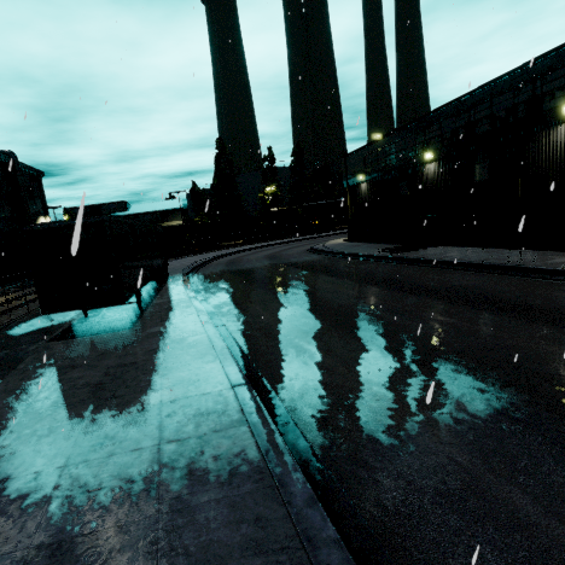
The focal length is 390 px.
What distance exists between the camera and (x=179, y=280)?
2410 centimetres

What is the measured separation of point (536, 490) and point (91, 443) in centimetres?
549

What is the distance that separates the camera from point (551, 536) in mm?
3603

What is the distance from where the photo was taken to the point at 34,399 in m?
7.14

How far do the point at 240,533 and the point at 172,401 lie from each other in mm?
3342

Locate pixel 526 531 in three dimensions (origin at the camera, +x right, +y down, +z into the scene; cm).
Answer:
(219, 227, 367)

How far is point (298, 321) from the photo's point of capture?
1185 cm

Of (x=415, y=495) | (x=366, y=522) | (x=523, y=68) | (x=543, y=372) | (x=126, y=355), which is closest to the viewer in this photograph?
(x=366, y=522)

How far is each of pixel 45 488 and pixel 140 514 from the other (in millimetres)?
1508

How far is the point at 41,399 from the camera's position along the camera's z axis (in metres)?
7.10

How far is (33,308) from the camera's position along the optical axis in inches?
792

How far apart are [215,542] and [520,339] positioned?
7.57 m

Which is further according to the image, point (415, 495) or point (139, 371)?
point (139, 371)

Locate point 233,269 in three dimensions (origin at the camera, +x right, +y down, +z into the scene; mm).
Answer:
(-3806, -886, 28986)

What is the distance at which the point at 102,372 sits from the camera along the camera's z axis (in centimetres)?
829

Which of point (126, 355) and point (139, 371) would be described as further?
point (126, 355)

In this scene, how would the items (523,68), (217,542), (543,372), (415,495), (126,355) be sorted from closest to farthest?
(217,542), (415,495), (543,372), (126,355), (523,68)

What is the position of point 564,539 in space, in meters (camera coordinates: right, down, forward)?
(2.44, 2.26, 3.57)

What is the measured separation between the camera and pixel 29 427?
5928mm

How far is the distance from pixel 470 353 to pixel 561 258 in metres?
10.4

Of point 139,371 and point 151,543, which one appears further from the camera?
point 139,371

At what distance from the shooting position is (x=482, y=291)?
13.1 meters

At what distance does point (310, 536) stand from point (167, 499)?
1.63 metres
